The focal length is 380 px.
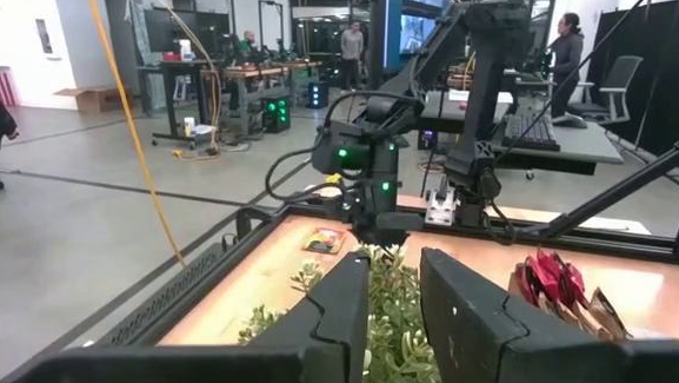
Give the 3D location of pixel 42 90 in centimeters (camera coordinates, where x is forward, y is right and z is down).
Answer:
(581.7, -442.3, -151.3)

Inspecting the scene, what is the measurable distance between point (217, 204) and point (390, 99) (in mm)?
2708

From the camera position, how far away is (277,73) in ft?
17.284

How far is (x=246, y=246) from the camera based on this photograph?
65.9 centimetres

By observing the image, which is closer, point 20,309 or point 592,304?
point 592,304

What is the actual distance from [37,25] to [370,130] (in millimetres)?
6996

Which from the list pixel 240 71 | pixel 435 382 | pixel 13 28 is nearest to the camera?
pixel 435 382

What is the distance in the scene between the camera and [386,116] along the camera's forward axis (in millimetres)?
541

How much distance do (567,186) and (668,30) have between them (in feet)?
5.927

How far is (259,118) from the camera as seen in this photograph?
16.866ft

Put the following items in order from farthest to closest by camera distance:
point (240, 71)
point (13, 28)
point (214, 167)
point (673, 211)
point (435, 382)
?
point (13, 28)
point (240, 71)
point (214, 167)
point (673, 211)
point (435, 382)

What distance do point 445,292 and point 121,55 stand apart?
20.439 feet

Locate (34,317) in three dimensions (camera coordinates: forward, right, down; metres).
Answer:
(1.801, -1.407, 0.582)

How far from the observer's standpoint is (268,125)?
5.211 metres

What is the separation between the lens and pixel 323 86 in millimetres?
5869

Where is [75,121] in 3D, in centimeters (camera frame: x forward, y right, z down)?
(540.8, -366.5, -96.8)

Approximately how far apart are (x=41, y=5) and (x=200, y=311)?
691.4cm

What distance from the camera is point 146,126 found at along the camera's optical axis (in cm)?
521.8

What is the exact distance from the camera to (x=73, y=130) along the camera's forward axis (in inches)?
200.55

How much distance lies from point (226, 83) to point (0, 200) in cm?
259.3

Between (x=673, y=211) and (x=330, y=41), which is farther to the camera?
(x=330, y=41)

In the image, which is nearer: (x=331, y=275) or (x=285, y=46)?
(x=331, y=275)

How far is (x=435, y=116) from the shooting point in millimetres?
1141
